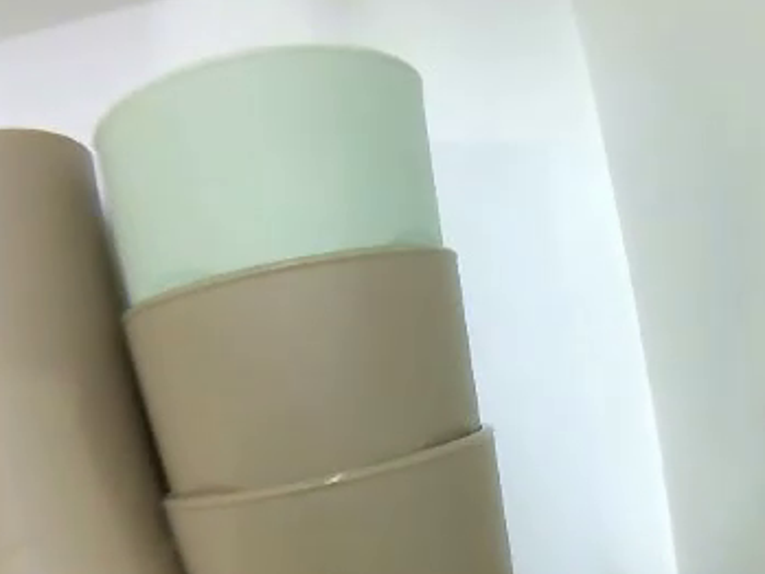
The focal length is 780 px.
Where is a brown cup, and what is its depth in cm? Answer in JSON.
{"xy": [303, 371], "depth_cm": 14.5}
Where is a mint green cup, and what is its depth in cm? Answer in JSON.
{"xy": [233, 207], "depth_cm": 14.7}
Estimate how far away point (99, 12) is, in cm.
22.1
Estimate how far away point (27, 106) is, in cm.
21.8
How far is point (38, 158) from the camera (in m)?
0.162
